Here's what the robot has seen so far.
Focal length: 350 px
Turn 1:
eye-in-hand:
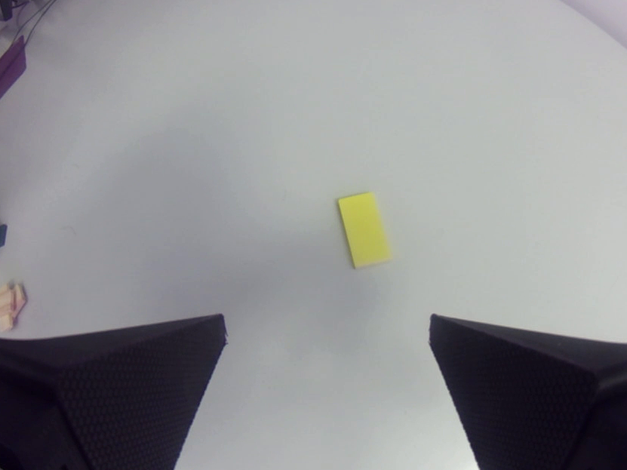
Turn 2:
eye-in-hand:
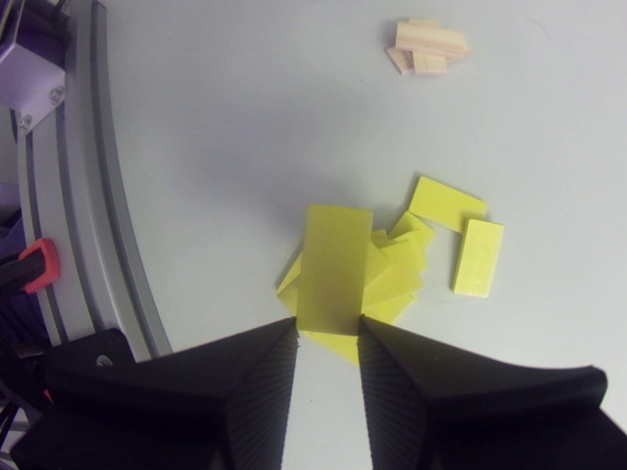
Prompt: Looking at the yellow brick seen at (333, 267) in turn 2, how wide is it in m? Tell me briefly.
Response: Maybe 0.024 m.

